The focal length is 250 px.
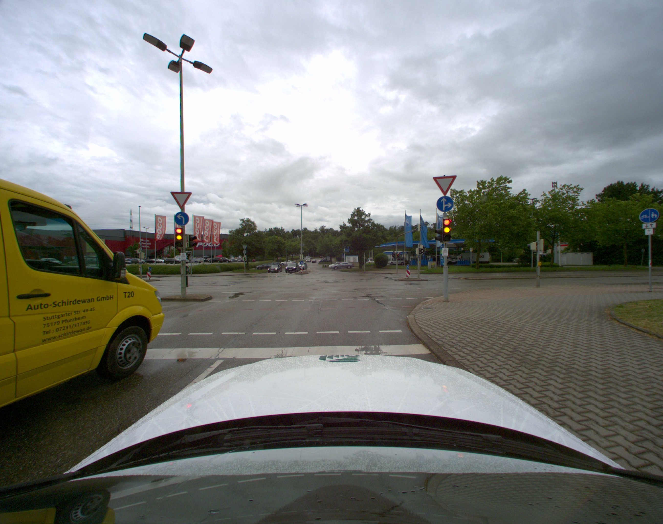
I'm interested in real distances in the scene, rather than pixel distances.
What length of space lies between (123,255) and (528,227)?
3795cm

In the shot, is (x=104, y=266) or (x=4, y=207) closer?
(x=4, y=207)

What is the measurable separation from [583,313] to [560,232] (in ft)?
122

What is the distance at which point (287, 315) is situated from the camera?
24.3 feet

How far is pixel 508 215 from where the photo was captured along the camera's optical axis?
97.1ft

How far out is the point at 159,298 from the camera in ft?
13.1

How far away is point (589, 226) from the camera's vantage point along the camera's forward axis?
33.5 m

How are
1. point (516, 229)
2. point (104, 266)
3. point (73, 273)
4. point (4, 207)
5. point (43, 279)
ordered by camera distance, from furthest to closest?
point (516, 229) > point (104, 266) > point (73, 273) > point (43, 279) > point (4, 207)

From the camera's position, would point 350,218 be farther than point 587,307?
Yes

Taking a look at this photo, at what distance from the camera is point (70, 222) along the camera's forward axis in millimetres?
2779

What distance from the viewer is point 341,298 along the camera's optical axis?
10.6 m

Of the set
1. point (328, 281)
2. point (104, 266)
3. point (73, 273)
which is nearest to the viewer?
point (73, 273)

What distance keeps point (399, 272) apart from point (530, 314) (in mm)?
29953

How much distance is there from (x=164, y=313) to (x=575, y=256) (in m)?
68.8

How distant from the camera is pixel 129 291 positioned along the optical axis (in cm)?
340

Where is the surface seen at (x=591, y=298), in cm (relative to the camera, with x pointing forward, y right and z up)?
(859, 884, -130)

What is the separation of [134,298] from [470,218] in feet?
126

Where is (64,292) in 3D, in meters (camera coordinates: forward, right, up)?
(2.55, -2.80, -0.33)

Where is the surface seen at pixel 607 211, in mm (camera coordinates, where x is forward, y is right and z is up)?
(37599, 41118, 7327)

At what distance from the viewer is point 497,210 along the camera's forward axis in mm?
29763

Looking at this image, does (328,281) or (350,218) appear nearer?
(328,281)

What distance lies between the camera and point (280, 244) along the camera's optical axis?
6754 centimetres

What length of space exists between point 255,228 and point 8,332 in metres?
44.0
